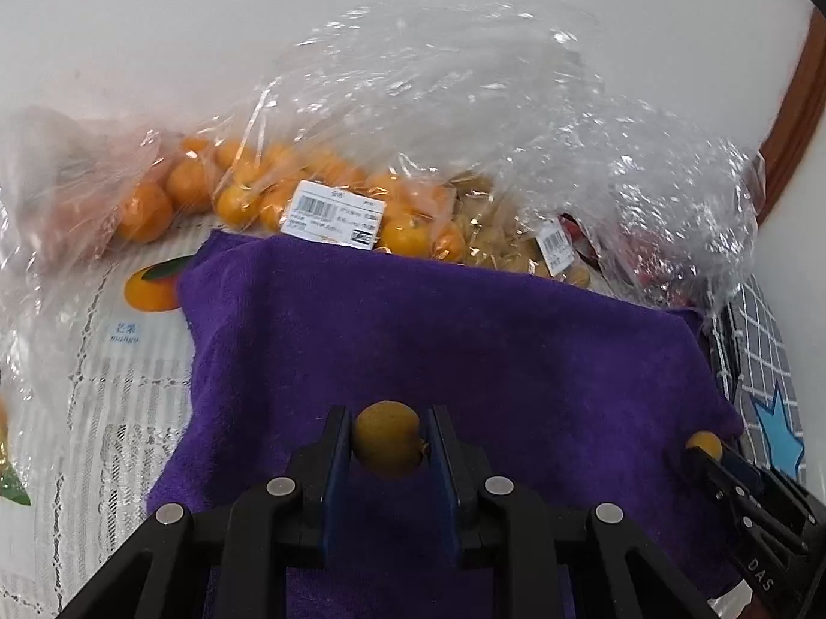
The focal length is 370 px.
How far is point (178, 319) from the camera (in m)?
0.172
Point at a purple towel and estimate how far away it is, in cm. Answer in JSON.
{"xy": [454, 338], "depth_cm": 19.7}
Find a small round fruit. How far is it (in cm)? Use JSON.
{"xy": [386, 438], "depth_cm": 10.8}
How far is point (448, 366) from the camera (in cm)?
18.9
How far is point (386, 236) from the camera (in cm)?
21.3
